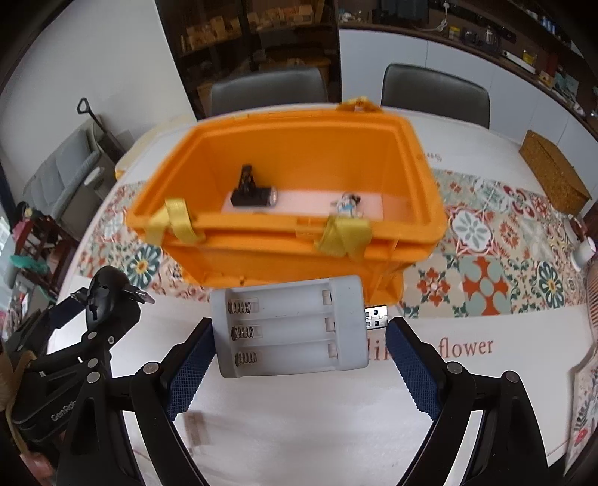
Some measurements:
Q1. Tell which is farther away: the small light trinket located at (348, 204) or the white battery charger located at (292, 329).
A1. The more distant is the small light trinket.

Q2. What's the camera's distance to point (145, 344)?
A2. About 263 millimeters.

Q3. How far is the small black torch located at (254, 194) from where the picture was taken?
A3. That's 331 millimeters.

Q4. Report the depth value at point (293, 195).
A4. About 353 millimeters.

Q5. Is point (156, 303) further back in the scene than point (375, 124)? Yes or no?
A5. yes

Q6. Tell me the distance from the viewpoint to point (213, 172).
A6. Roughly 324 millimeters.

